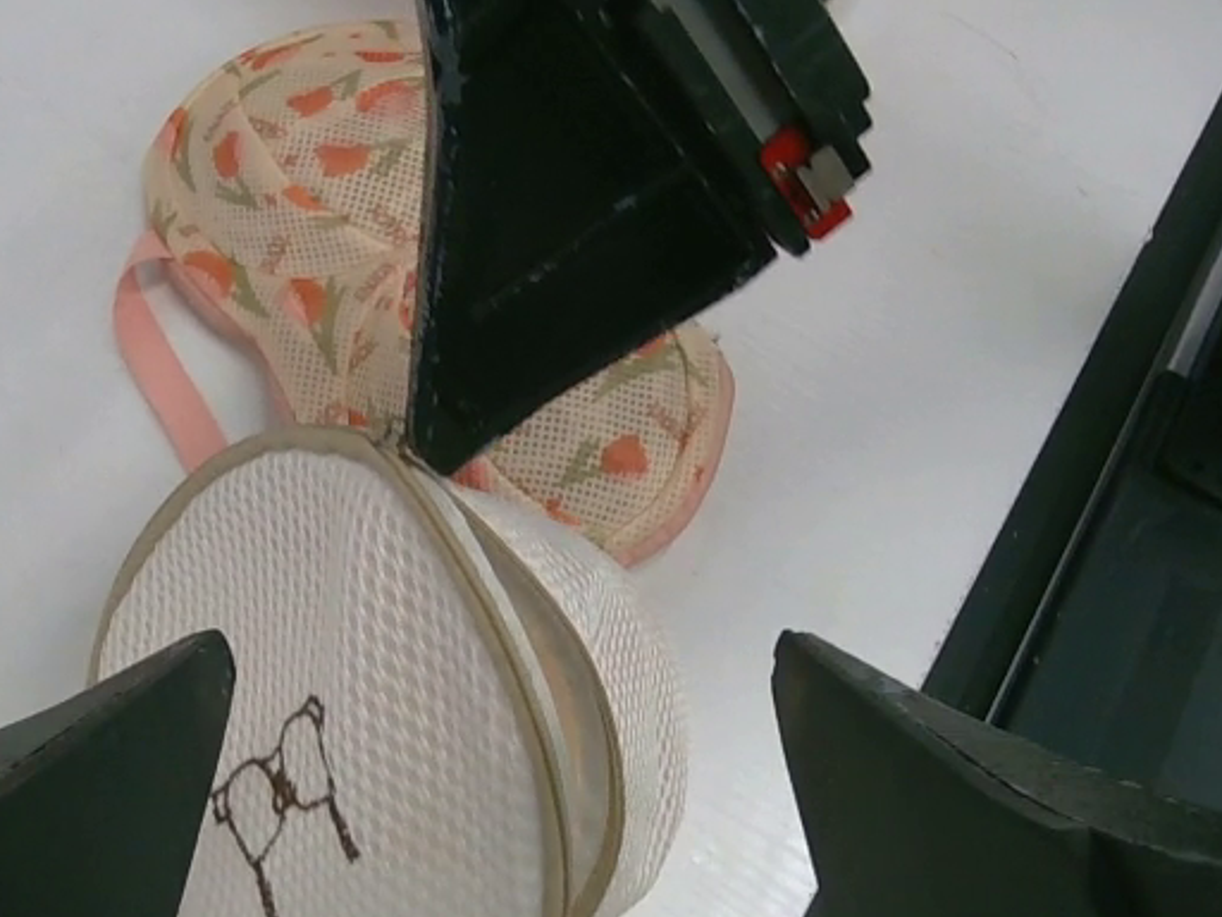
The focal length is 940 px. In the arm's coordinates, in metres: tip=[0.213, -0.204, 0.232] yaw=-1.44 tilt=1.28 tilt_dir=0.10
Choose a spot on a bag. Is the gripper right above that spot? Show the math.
Bag: pixel (504, 674)
Going straight down, the gripper lands at: (482, 705)
Error right in the image ≈ 0.004 m
Error up in the image ≈ 0.005 m
Image right, in the arm's axes = (cos(yaw), sin(yaw)) = (cos(-1.44), sin(-1.44)) = (0.130, -0.991)
Image up, in the arm's axes = (-sin(yaw), cos(yaw)) = (0.991, 0.130)
Move = error right * image right + error up * image up = 0.004 * (0.130, -0.991) + 0.005 * (0.991, 0.130) = (0.005, -0.003) m
New position = tip + move = (0.213, -0.204) + (0.005, -0.003) = (0.218, -0.207) m
Length of the move = sqrt(0.005^2 + (-0.003)^2) = 0.006 m
Lined up (within 0.02 m)? 0.006 < 0.02, so yes
